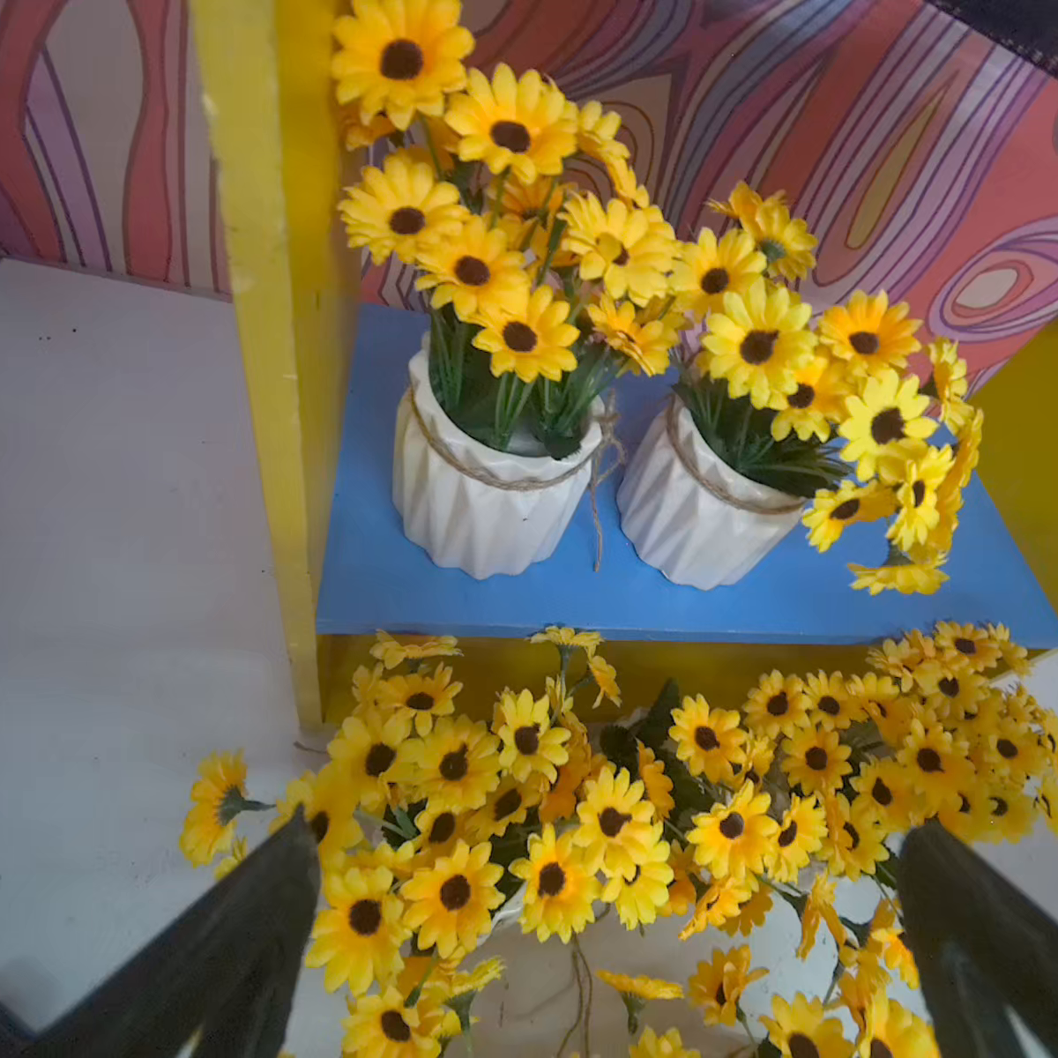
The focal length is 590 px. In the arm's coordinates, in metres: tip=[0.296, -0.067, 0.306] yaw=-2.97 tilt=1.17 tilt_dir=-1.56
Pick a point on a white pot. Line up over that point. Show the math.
White pot: at (486, 531)
Spot straight below the gripper: (443, 951)
Gap right in the picture ≈ -0.013 m (measured in the arm's xy plane; from this camera angle, the point appears right of the landing spot)
Gap up in the picture ≈ 0.134 m
Picture right, in the arm's axes = (cos(yaw), sin(yaw)) = (cos(-2.97), sin(-2.97)) = (-0.985, -0.171)
Picture up, in the arm's axes = (-sin(yaw), cos(yaw)) = (0.171, -0.985)
Move = gap right · picture right + gap up · picture up = -0.013 · (-0.985, -0.171) + 0.134 · (0.171, -0.985) = (0.036, -0.130) m
Target = tip + move = (0.296, -0.067) + (0.036, -0.130) = (0.332, -0.197) m
Distance to move = √(0.036² + (-0.130)²) = 0.135 m
Lined up already (within 0.02 m)? 0.135 ≥ 0.02, so no
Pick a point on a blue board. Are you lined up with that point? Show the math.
Blue board: at (391, 589)
Spot straight below the gripper: (443, 951)
Gap right in the picture ≈ -0.046 m
Gap up in the picture ≈ 0.125 m
Picture right, in the arm's axes = (cos(yaw), sin(yaw)) = (cos(-2.97), sin(-2.97)) = (-0.985, -0.171)
Picture up, in the arm's axes = (-sin(yaw), cos(yaw)) = (0.171, -0.985)
Move = gap right · picture right + gap up · picture up = -0.046 · (-0.985, -0.171) + 0.125 · (0.171, -0.985) = (0.067, -0.115) m
Target = tip + move = (0.296, -0.067) + (0.067, -0.115) = (0.363, -0.182) m
Distance to move = √(0.067² + (-0.115)²) = 0.133 m
Lined up (within 0.02 m)? 0.133 ≥ 0.02, so no
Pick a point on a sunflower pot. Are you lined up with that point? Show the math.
Sunflower pot: at (703, 519)
Spot straight below the gripper: (443, 951)
Gap right in the picture ≈ 0.087 m
Gap up in the picture ≈ 0.158 m
Picture right, in the arm's axes = (cos(yaw), sin(yaw)) = (cos(-2.97), sin(-2.97)) = (-0.985, -0.171)
Picture up, in the arm's axes = (-sin(yaw), cos(yaw)) = (0.171, -0.985)
Move = gap right · picture right + gap up · picture up = 0.087 · (-0.985, -0.171) + 0.158 · (0.171, -0.985) = (-0.059, -0.171) m
Target = tip + move = (0.296, -0.067) + (-0.059, -0.171) = (0.237, -0.238) m
Distance to move = √((-0.059)² + (-0.171)²) = 0.181 m
Lined up (within 0.02 m)? 0.181 ≥ 0.02, so no
